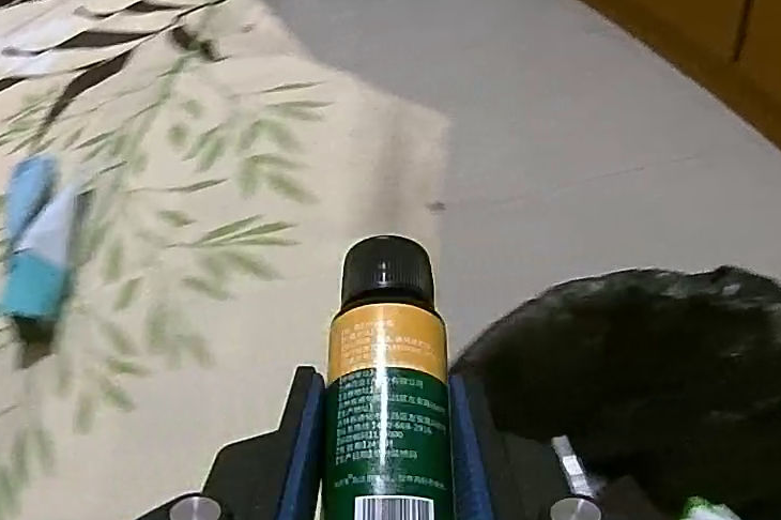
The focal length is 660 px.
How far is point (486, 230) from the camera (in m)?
1.12
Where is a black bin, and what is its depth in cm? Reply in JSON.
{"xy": [700, 394], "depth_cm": 34.5}
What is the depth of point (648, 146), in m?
1.28
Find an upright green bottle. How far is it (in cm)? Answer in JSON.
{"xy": [386, 426], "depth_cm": 10.1}
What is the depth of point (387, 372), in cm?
10.7
